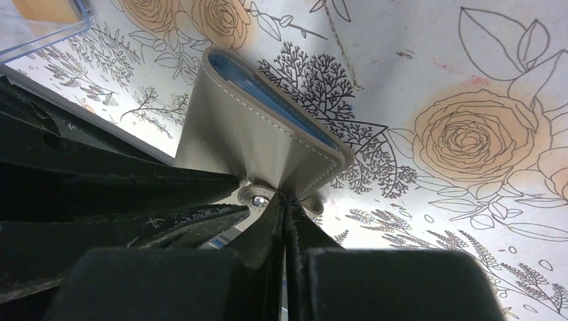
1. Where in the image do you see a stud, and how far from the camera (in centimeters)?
(256, 196), 14.9 centimetres
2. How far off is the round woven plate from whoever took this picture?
I don't see any round woven plate in this image.
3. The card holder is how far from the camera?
13.0 centimetres
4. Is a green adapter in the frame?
No
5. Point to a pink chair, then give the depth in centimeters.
I can't tell, because I don't see any pink chair.
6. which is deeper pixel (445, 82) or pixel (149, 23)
Pixel (149, 23)
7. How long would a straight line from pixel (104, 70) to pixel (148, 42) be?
5.5 centimetres
